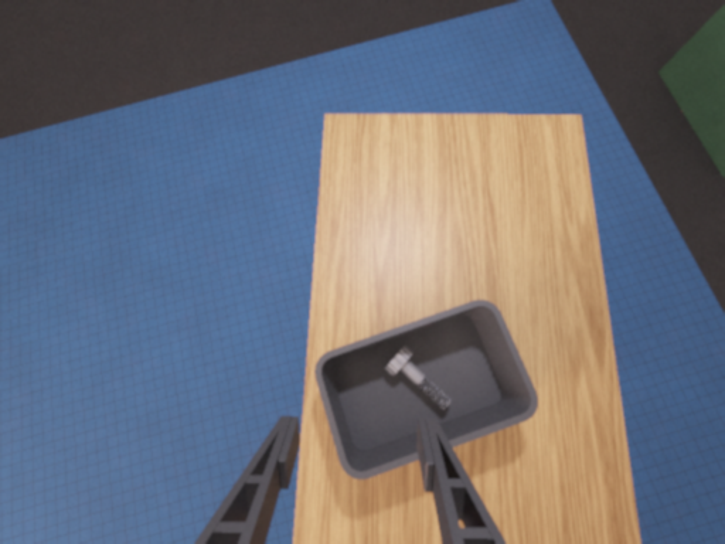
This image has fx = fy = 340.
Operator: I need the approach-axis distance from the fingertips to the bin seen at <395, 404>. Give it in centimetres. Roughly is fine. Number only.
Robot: 26
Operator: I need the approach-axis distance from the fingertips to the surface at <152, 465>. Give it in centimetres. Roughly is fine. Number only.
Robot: 23
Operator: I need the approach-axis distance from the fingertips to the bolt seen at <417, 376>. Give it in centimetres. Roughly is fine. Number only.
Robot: 25
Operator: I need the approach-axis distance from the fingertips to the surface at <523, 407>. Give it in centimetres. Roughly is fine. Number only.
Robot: 20
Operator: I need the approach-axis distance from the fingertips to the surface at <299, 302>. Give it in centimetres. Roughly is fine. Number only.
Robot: 33
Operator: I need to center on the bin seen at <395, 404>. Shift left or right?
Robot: right
